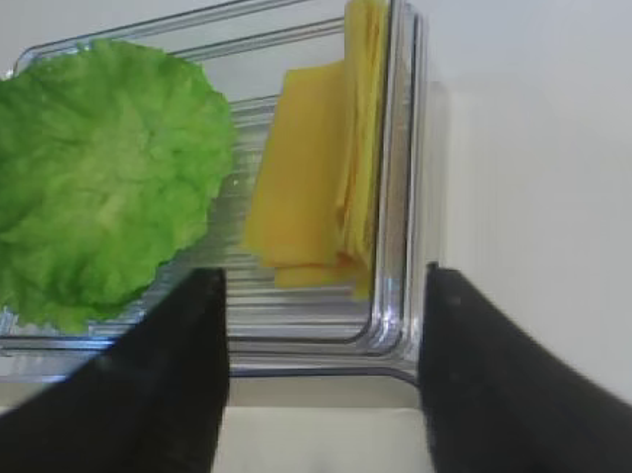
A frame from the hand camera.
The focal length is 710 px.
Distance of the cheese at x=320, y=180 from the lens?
Roughly 26.8 centimetres.

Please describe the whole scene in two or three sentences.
A shiny metal rack or tray sits on a pale surface, with a ruffled green leafy piece on the left and flat yellow pieces on the right. One of the yellow pieces stands up along the right side. Two dark, blurry gripper fingers reach in from the bottom of the view.

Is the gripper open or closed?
The gripper is open.

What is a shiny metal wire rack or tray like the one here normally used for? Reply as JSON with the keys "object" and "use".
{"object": "metal wire rack or tray", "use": "holding or carrying items such as food"}

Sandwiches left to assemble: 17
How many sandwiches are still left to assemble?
17 sandwiches

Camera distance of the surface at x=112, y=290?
The camera is 30.0 centimetres from the surface at x=112, y=290.

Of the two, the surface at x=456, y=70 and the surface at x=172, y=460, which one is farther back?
The surface at x=456, y=70, it's more distant.

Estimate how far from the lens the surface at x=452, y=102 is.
Somewhere near 30.1 centimetres.

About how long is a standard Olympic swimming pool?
An Olympic swimming pool is 50 metres long.

